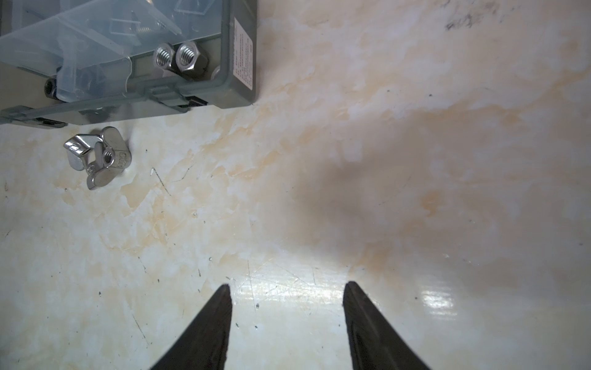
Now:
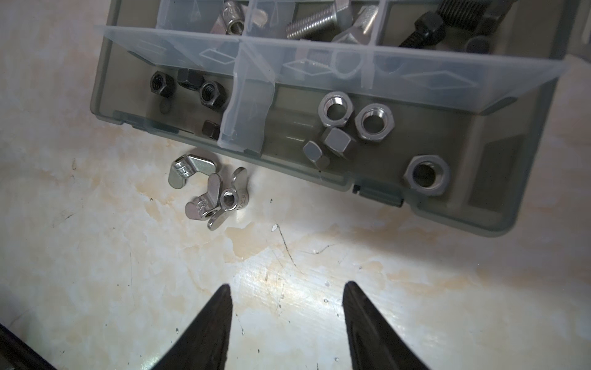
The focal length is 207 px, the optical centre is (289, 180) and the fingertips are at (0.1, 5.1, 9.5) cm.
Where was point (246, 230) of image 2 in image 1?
[134, 183]
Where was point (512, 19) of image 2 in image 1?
out of view
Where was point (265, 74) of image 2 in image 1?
[110, 48]
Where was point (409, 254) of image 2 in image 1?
[238, 150]
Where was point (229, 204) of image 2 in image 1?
[108, 161]
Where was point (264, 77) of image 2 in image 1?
[113, 52]
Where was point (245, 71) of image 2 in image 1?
[74, 42]
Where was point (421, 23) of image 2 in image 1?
out of view
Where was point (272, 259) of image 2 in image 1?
[154, 198]
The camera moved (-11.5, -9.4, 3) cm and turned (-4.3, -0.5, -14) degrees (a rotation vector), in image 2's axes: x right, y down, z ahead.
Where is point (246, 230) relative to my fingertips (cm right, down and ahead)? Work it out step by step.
Same point in image 1: (134, 183)
Lens distortion: small
With the camera's turn undone = (134, 183) rotated by (4.3, 0.5, 14) degrees = (141, 130)
Shift in x = 141 - 246 = -105 px
Pixels from centre = 141 - 289 = -148 px
Depth = (focal length * move right - pixels from centre * move ahead) / shift = (207 * (-11.5) - (-148) * 3) / (-105) = (-2380.5 - (-444)) / (-105) = -1936.5 / (-105) = 18.4 cm
Right of the camera ~ -3.8 cm
Down from the camera ~ 4.2 cm
Offset = (right, down, depth) - fingertips = (-3.8, 4.2, 18.4) - (0.1, 5.1, 9.5) = (-3.9, -0.9, 8.9) cm
Between the fingers? no
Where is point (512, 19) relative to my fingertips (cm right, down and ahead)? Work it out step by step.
Same point in image 1: out of view, so can't triangulate
Depth by eye ~ 12.3 cm
Right of the camera ~ 13.3 cm
Down from the camera ~ -8.9 cm
Offset = (right, down, depth) - fingertips = (13.3, -8.9, 12.3) - (0.1, 5.1, 9.5) = (13.2, -14.0, 2.8) cm
Between the fingers? no
